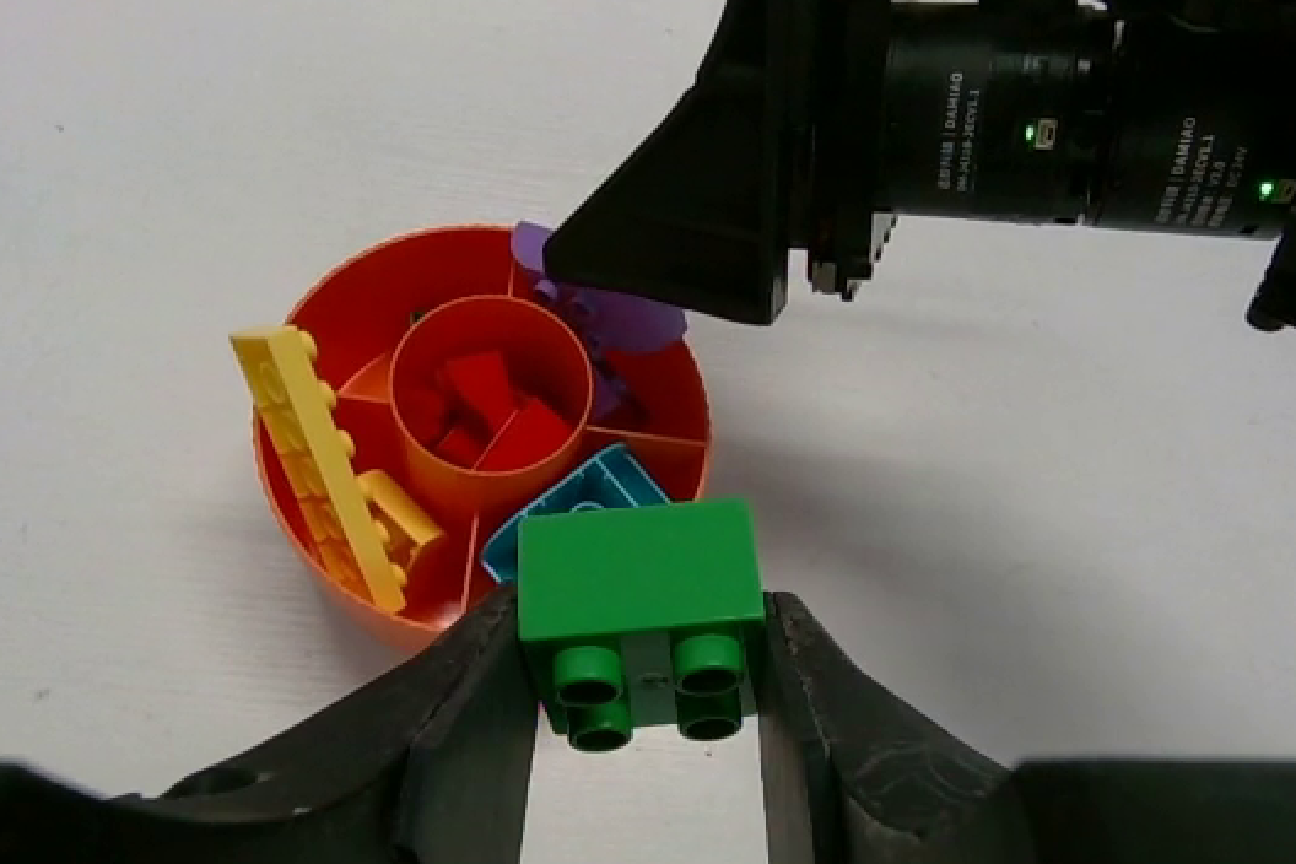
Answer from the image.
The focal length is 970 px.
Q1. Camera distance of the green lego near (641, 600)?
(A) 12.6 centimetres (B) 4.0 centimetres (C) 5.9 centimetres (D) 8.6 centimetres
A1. A

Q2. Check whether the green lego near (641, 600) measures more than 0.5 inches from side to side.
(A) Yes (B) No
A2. A

